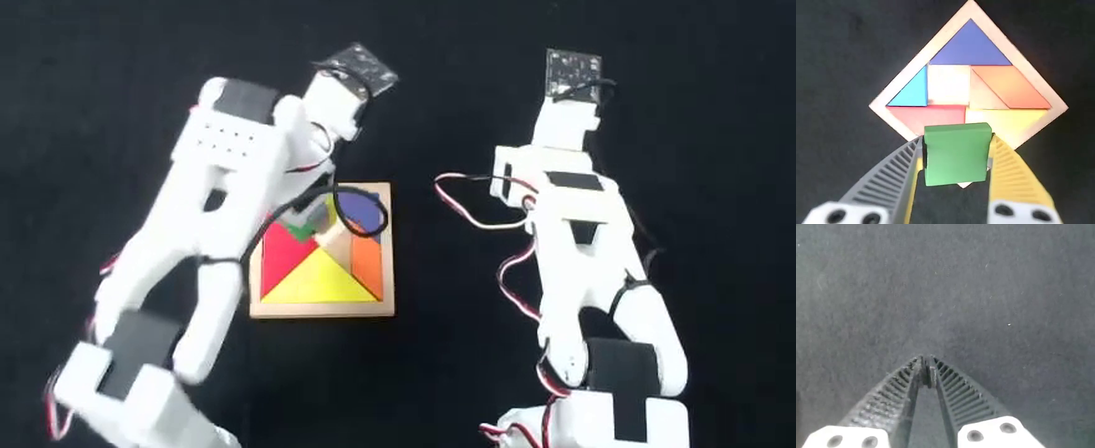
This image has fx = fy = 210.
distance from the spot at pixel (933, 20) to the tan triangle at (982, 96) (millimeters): 72
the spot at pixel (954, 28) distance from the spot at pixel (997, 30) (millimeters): 32
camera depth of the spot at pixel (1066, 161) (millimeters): 197
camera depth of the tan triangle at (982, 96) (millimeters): 179
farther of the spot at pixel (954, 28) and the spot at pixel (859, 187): spot at pixel (954, 28)
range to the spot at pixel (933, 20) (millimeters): 164
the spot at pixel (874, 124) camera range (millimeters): 195
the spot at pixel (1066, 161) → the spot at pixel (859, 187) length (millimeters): 186
